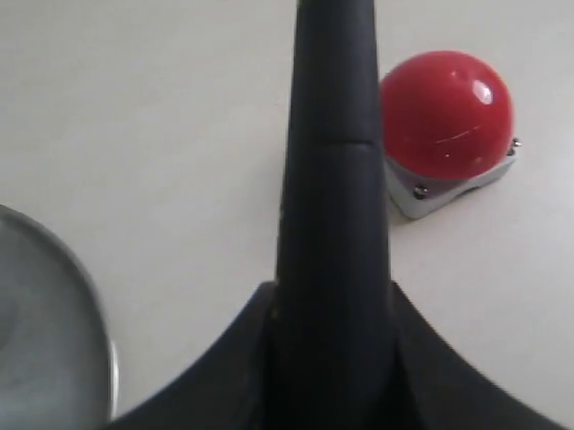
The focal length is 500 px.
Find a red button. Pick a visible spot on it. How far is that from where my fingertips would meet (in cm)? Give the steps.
Where the fingertips would meet: at (332, 315), depth ≈ 12.0 cm
Red button: at (445, 112), depth ≈ 29.4 cm
Forward = object depth - fingertip depth = 29.4 - 12.0 = 17.4 cm
Right of the fingertips ≈ 6.8 cm
Down from the fingertips ≈ -7.2 cm
Straight-line distance = √(forward² + right² + down²) = √(17.4² + 6.8² + (-7.2)²) = 20.0 cm
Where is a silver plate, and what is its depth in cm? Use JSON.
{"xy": [51, 347], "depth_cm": 26.9}
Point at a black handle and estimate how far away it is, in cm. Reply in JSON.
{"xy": [333, 163], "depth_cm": 9.4}
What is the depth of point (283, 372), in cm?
7.8
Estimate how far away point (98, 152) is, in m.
0.34
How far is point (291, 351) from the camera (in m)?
0.08
